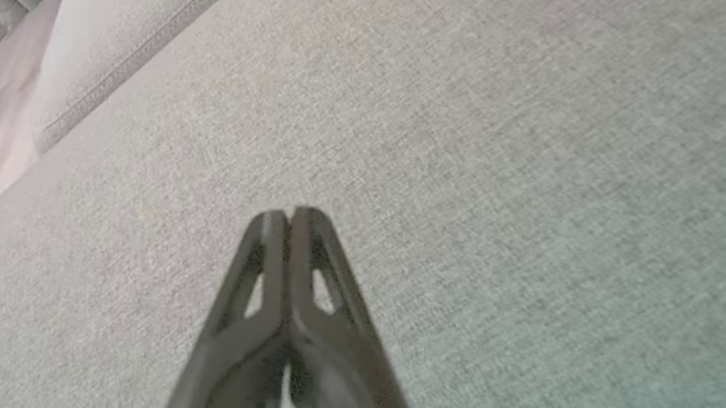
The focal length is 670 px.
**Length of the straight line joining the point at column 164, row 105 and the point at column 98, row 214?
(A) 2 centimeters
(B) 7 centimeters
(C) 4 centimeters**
B

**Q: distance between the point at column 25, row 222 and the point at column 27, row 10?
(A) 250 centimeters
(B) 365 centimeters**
B

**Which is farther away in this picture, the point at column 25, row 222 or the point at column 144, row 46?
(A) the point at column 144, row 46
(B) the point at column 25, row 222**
A

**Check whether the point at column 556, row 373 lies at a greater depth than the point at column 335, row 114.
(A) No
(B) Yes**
A

